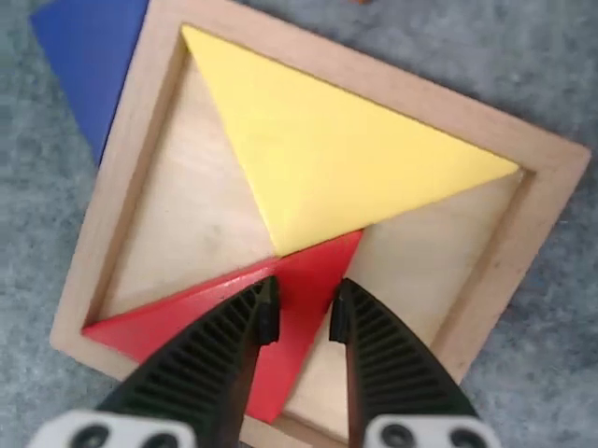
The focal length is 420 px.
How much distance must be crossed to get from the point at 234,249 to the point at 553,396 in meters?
0.11

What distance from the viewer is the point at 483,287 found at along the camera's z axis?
0.12 m

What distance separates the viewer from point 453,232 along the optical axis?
12.5 cm

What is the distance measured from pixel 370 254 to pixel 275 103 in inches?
2.11

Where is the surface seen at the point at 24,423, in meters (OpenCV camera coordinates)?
(-0.109, 0.076, 0.160)

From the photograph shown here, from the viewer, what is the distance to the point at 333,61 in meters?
0.12

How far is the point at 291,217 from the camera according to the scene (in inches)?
5.05

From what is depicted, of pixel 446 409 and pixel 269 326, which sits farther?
pixel 269 326

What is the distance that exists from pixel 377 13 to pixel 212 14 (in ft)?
0.15

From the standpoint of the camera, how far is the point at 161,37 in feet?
0.40

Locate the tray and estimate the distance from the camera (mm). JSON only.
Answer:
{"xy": [551, 187], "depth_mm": 115}

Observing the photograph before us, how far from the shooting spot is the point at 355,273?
13.2 centimetres

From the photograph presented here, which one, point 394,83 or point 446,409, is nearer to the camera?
point 446,409

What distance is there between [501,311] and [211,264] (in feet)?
0.30

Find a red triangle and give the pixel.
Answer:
(207, 301)

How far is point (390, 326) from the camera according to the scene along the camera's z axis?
10.4 cm

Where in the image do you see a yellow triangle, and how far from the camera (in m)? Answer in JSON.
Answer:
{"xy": [328, 139], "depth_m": 0.122}

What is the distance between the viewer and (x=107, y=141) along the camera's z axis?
130 millimetres

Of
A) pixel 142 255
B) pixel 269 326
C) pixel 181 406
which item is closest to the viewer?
pixel 181 406

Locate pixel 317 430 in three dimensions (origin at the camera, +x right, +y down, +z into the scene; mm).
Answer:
(3, 72, 147)
